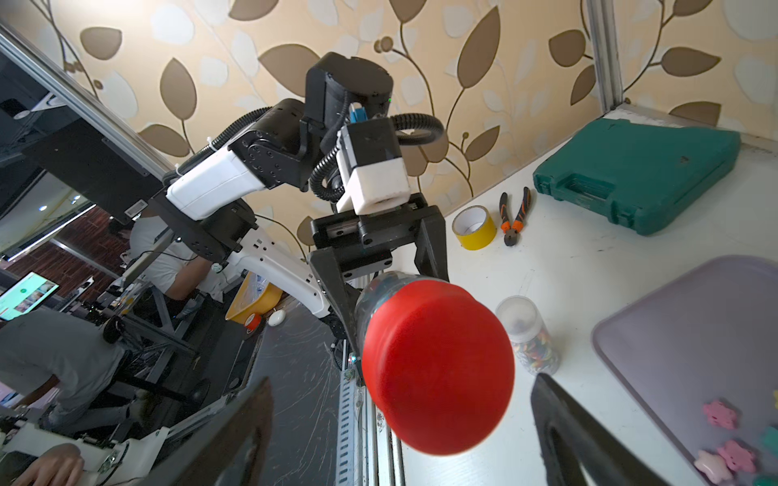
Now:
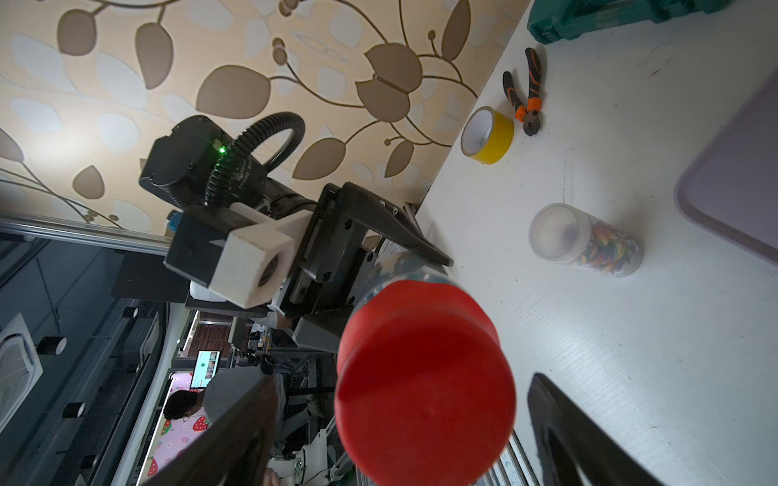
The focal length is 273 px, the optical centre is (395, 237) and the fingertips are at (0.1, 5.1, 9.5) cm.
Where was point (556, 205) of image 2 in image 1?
[525, 299]
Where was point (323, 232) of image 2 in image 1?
[392, 216]
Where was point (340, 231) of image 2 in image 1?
[403, 227]
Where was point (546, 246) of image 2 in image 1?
[505, 325]
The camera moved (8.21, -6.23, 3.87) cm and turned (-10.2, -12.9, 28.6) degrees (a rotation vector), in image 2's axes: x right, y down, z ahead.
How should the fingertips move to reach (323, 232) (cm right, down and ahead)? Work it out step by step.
Match in image 1: (392, 216)
Lens distortion: small
Without the rotation = (392, 216) rotated by (10.2, 12.9, -28.6) degrees = (430, 156)
Disparity in x = 430 - 323 = 107 px
Pixels from centre = 430 - 395 = 35 px
Depth = (focal length * move right - pixels from centre * move ahead) / disparity = (273 * 8.21 - 35 * 3.87) / 107 = (2241.33 - 135.45) / 107 = 2105.88 / 107 = 19.7 cm
Right of the camera = (x - centre x) * depth / focal length = (323 - 395) * 19.7 / 273 = -5.2 cm
Down from the camera = (y - centre y) * depth / focal length = (232 - 237) * 19.7 / 273 = -0.4 cm
Offset = (right, down, depth) - fingertips = (-5.2, -0.4, 19.7) - (0.1, 5.1, 9.5) = (-5.3, -5.5, 10.2) cm
Between the fingers? no
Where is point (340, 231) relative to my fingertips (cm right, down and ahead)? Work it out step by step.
Match in image 1: (403, 227)
Lens distortion: small
Without the rotation = (403, 227) rotated by (10.2, 12.9, -28.6) degrees = (446, 160)
Disparity in x = 446 - 340 = 106 px
Pixels from centre = 446 - 395 = 51 px
Depth = (focal length * move right - pixels from centre * move ahead) / disparity = (273 * 8.21 - 51 * 3.87) / 106 = (2241.33 - 197.37) / 106 = 2043.96 / 106 = 19.3 cm
Right of the camera = (x - centre x) * depth / focal length = (340 - 395) * 19.3 / 273 = -3.9 cm
Down from the camera = (y - centre y) * depth / focal length = (231 - 237) * 19.3 / 273 = -0.4 cm
Offset = (right, down, depth) - fingertips = (-3.9, -0.4, 19.3) - (0.1, 5.1, 9.5) = (-4.0, -5.5, 9.8) cm
Between the fingers? no
